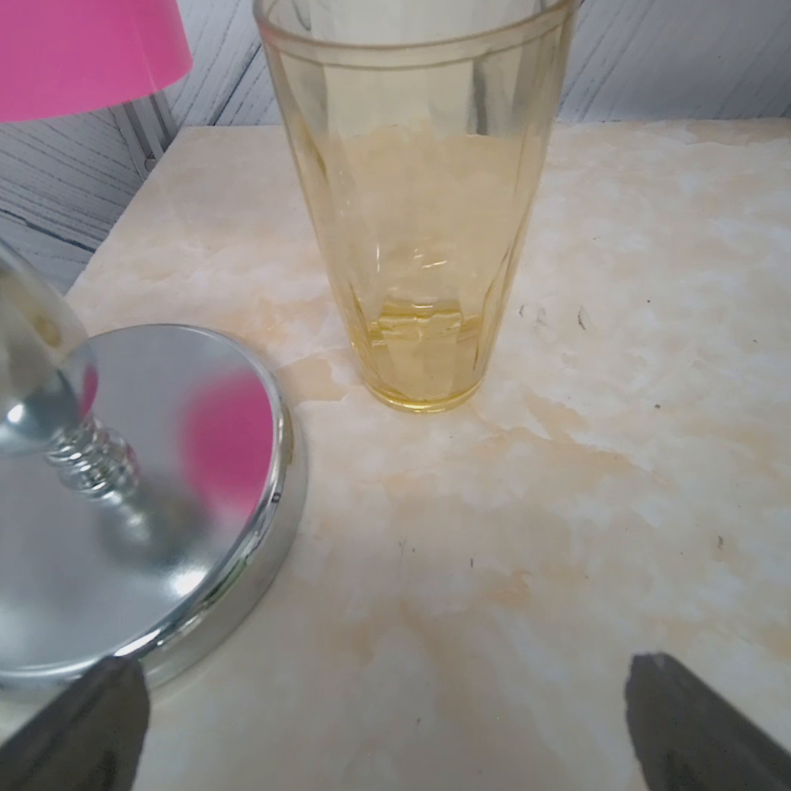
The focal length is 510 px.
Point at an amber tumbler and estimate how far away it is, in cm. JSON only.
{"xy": [424, 107], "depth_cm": 11.7}
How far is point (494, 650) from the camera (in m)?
0.160
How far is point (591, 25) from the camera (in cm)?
32.6
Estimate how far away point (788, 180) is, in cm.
28.4
